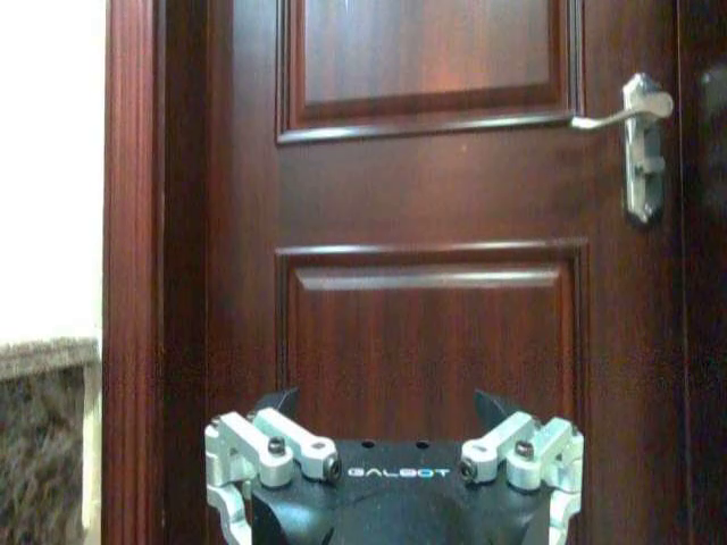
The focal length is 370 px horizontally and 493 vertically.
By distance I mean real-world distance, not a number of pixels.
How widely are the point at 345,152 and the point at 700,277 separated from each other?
48.0 centimetres

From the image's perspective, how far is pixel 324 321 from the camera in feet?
1.822

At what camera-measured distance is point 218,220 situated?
57.9 cm

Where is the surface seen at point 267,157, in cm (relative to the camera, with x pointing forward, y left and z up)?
(57.4, 15.9, 13.7)

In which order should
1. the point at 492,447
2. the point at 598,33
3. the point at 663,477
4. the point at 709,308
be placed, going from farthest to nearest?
the point at 598,33 → the point at 663,477 → the point at 709,308 → the point at 492,447

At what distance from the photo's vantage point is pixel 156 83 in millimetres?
491

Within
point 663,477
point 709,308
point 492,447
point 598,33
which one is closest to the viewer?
point 492,447

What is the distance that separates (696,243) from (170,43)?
0.720 m

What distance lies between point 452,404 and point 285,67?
1.507 ft

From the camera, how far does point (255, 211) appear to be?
574mm

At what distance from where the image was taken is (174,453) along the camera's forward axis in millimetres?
510

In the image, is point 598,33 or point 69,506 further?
point 598,33

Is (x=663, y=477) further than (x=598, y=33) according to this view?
No

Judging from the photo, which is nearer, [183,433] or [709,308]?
[709,308]

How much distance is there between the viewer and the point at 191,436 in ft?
1.772

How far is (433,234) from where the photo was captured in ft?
1.758

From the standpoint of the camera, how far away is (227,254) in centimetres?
57.6

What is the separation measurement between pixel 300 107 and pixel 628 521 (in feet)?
2.088

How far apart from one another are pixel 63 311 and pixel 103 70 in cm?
25.8

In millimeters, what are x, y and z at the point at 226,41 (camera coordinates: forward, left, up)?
(588, 229, 280)

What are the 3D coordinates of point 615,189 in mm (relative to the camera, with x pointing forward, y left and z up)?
(502, -336, 87)

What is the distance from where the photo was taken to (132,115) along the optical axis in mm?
484

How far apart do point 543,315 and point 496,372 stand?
0.288ft
